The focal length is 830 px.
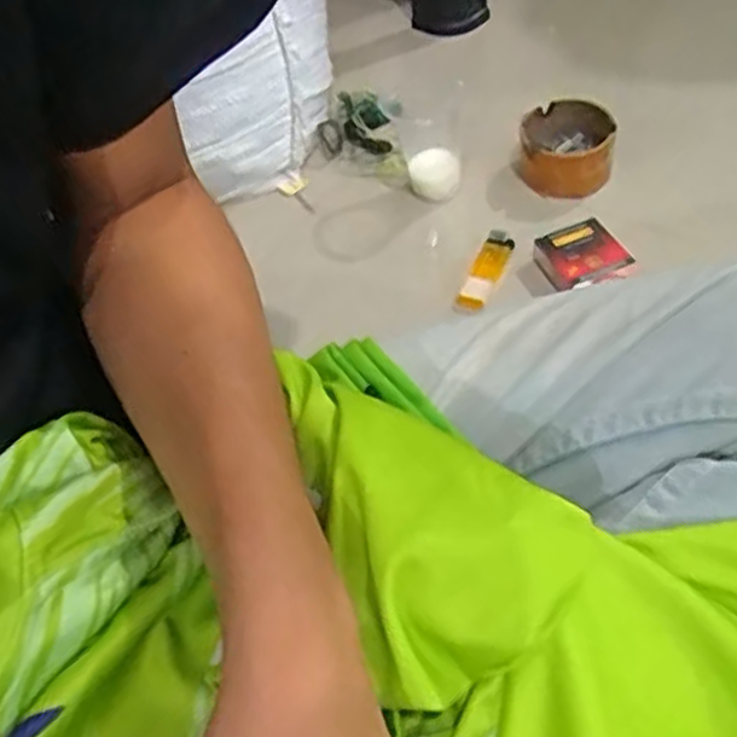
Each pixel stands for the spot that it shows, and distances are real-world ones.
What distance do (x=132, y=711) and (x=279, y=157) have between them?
21.36 inches

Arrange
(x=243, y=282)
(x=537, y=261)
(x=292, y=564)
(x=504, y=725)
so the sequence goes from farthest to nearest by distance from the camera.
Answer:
(x=537, y=261), (x=243, y=282), (x=504, y=725), (x=292, y=564)

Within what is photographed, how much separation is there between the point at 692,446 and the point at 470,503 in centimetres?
10.6

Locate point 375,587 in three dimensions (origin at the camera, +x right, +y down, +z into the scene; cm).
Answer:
(0.3, 7.9, 30.1)

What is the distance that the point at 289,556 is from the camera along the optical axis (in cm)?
27.4

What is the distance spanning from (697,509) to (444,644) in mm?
120

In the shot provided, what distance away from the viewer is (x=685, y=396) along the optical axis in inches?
13.39

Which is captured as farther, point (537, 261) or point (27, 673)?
point (537, 261)

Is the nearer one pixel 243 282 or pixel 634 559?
pixel 634 559

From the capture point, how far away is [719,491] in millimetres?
333

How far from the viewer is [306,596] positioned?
0.876ft

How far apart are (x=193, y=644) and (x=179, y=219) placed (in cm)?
17.3

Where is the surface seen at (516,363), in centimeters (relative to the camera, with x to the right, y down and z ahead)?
(6.9, -0.3, 38.5)

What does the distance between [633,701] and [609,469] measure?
93 millimetres

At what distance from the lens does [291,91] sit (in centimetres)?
74.4

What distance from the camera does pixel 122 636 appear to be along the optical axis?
1.026 ft

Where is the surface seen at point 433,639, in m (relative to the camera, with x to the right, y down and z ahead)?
(0.024, 0.099, 0.304)

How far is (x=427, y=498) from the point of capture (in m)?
0.303

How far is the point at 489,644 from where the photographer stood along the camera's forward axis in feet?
0.955

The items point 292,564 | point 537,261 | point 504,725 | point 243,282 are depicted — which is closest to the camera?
point 292,564

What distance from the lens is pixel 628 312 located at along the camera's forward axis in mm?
375

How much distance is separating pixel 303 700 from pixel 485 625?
7.1 cm

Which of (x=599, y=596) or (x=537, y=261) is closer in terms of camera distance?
(x=599, y=596)
